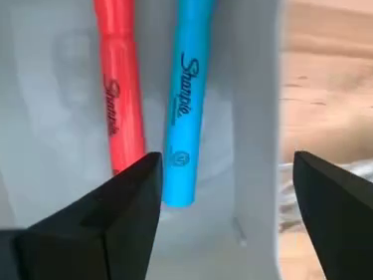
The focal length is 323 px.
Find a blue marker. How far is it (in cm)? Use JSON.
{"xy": [188, 80], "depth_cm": 14.5}
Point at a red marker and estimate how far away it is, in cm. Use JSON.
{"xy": [116, 80], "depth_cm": 14.3}
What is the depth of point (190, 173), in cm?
15.6
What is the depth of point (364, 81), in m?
0.182
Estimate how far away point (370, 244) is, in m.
0.067
